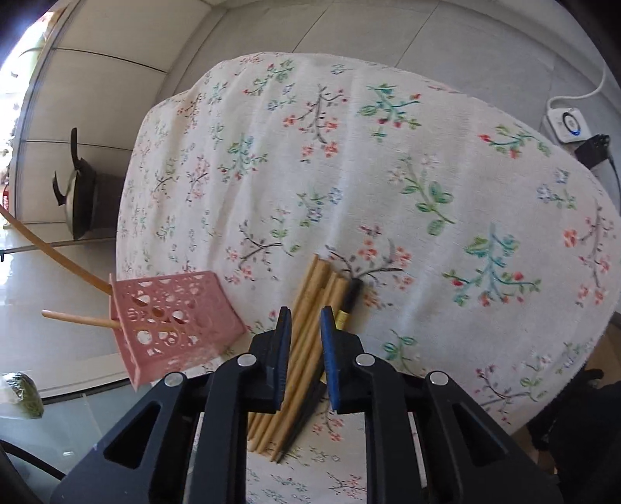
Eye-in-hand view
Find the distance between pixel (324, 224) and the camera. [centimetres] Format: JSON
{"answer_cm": 15.0}
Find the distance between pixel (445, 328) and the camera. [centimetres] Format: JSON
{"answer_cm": 11.3}
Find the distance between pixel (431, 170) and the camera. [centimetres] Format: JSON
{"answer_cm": 11.1}
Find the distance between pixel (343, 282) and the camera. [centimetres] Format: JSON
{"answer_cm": 14.2}
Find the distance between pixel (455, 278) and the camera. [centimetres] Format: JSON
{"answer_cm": 11.0}
